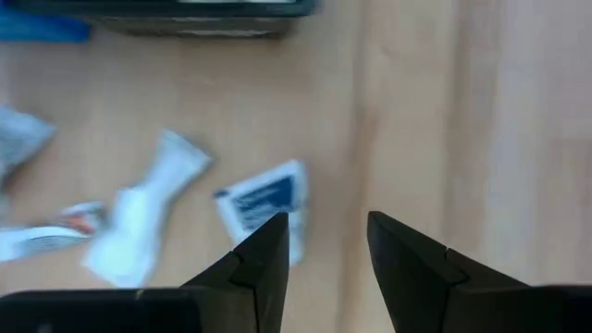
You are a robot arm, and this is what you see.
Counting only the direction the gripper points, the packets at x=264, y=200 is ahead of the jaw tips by 4 cm.
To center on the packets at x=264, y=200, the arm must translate left.
